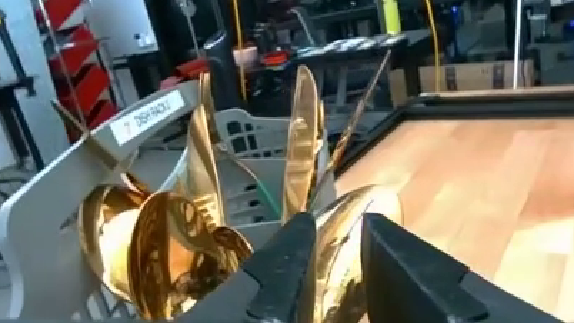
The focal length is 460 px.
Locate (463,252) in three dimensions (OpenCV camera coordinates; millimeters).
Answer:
(162, 83, 425)

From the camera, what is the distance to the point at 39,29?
3.639 m

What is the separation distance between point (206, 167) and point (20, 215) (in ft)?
0.494

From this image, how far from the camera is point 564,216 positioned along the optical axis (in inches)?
17.30

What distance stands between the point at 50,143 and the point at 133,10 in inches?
54.66

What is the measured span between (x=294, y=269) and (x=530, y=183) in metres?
0.515

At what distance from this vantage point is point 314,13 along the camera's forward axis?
11.459 ft

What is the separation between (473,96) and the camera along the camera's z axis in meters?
0.839

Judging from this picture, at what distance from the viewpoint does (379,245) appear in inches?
3.47

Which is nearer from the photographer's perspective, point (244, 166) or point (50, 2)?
point (244, 166)

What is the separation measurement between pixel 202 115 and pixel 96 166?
0.131 metres

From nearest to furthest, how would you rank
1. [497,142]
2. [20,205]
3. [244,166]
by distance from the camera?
[20,205] → [244,166] → [497,142]

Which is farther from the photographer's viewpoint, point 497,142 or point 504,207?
point 497,142

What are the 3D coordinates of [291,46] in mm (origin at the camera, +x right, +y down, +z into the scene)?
(32, -736, 2950)

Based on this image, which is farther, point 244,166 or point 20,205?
point 244,166

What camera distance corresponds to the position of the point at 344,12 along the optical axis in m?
3.425

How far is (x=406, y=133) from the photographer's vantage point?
761 mm

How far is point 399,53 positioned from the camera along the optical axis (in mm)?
2371

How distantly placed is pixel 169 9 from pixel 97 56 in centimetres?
76.6

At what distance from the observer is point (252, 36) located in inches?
110.88

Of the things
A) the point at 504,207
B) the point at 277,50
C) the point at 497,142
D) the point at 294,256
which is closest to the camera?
the point at 294,256

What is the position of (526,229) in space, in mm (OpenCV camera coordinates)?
(225, 64, 433)

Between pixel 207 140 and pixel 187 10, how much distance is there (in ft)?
13.405
